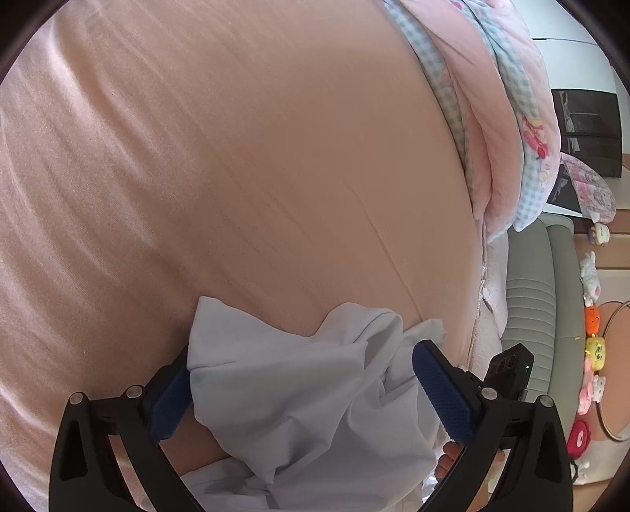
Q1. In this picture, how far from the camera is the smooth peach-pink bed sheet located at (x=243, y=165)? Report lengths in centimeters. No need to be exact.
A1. Estimated at 11 centimeters.

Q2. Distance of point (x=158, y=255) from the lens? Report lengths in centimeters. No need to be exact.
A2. I'd estimate 9 centimeters.

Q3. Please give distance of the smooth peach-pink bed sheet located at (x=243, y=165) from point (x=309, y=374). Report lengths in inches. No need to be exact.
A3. Best guess: 4 inches.

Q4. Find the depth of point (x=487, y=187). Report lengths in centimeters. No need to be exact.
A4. Close to 50 centimeters.

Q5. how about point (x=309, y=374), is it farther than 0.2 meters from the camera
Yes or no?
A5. no

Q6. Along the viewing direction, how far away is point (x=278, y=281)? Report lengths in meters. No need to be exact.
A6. It's 0.13 meters away.

